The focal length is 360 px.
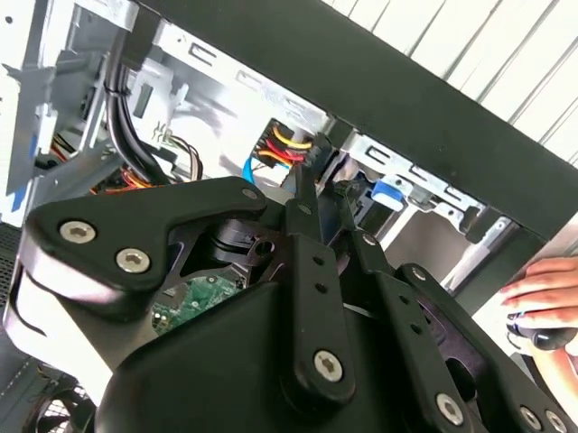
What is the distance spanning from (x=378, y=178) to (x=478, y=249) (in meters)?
0.068

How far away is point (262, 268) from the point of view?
112mm

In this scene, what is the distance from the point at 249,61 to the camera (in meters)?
0.149

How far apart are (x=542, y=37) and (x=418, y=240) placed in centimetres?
20.4

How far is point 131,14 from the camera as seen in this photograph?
5.75 inches

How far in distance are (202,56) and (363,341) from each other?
0.131m

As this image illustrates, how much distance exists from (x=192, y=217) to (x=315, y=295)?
0.121 ft

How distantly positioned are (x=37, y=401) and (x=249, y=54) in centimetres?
38.5

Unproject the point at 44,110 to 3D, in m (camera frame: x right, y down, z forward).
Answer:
(-0.111, -0.048, 0.161)

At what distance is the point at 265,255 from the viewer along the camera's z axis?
0.377 feet

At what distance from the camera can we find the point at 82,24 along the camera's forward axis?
0.161 metres

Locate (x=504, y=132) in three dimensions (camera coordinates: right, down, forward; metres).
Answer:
(0.098, -0.037, 0.161)

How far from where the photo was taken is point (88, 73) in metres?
0.288

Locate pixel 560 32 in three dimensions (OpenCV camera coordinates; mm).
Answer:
(229, -153, 297)

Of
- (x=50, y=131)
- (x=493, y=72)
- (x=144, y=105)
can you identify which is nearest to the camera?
(x=50, y=131)

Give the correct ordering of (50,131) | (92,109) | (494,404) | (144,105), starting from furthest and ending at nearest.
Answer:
1. (144,105)
2. (92,109)
3. (50,131)
4. (494,404)

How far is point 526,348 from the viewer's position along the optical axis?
44.9cm

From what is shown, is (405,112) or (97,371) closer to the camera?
(97,371)

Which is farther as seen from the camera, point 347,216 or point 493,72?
point 493,72

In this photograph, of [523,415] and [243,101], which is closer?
[523,415]

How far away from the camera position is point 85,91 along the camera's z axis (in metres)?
0.296

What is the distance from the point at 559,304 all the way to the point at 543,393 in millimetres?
353

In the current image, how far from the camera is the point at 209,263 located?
0.355ft
